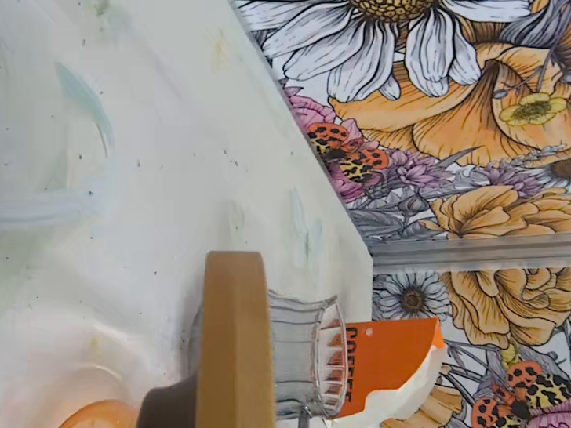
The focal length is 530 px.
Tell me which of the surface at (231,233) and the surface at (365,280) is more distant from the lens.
surface at (365,280)
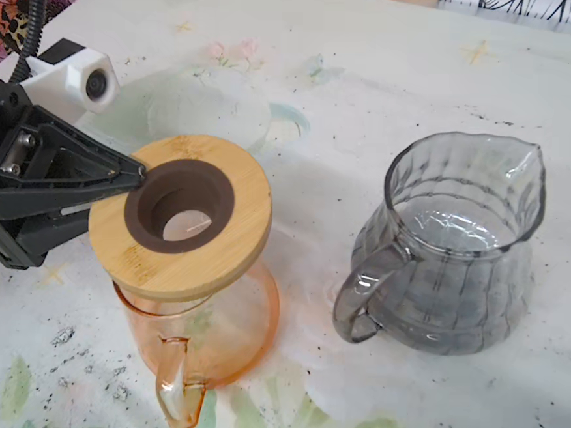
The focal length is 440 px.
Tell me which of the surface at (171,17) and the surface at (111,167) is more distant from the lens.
surface at (171,17)
